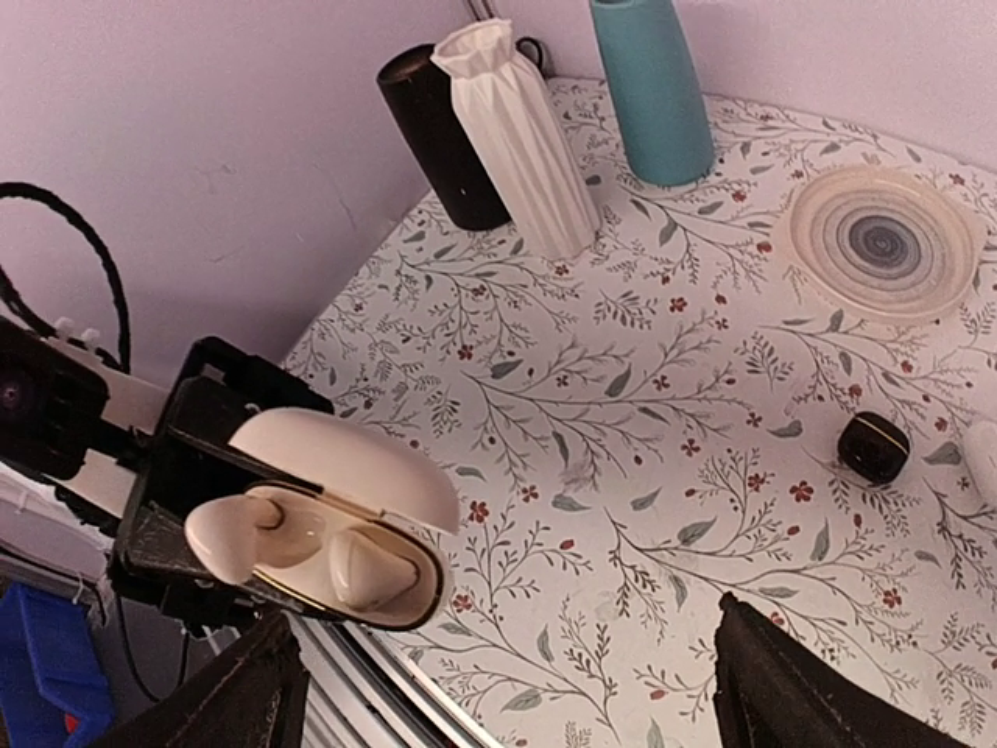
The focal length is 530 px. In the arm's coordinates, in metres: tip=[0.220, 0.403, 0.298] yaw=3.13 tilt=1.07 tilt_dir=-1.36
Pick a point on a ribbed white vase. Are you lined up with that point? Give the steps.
Ribbed white vase: pixel (503, 109)
Where the gripper would land if lowered vertically: (667, 661)
Error right in the image: about -0.031 m
Error up in the image: about 0.378 m
Image right, in the arm's axes = (cos(yaw), sin(yaw)) = (cos(3.13), sin(3.13)) = (-1.000, 0.012)
Image up, in the arm's axes = (-sin(yaw), cos(yaw)) = (-0.012, -1.000)
Move = error right * image right + error up * image up = -0.031 * (-1.000, 0.012) + 0.378 * (-0.012, -1.000) = (0.026, -0.378) m
Target = tip + move = (0.220, 0.403) + (0.026, -0.378) = (0.246, 0.025) m
Length of the move = sqrt(0.026^2 + (-0.378)^2) = 0.379 m
Lined up (within 0.02 m)? 0.379 >= 0.02, so no
